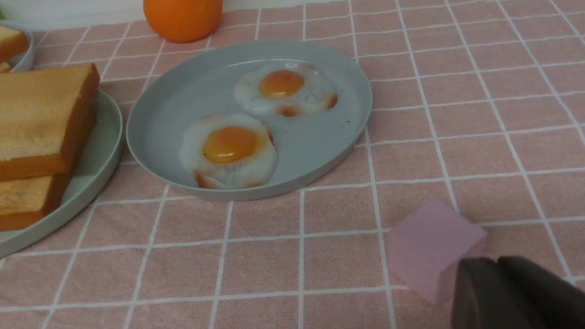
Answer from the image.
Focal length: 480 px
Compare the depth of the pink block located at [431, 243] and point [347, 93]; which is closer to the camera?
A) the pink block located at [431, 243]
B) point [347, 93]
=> A)
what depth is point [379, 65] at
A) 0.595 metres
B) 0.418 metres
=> B)
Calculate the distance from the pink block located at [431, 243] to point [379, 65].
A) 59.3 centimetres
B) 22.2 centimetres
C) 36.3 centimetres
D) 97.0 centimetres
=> B)
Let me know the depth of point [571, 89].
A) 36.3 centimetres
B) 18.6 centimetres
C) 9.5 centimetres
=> A)
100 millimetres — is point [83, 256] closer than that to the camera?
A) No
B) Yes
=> A)
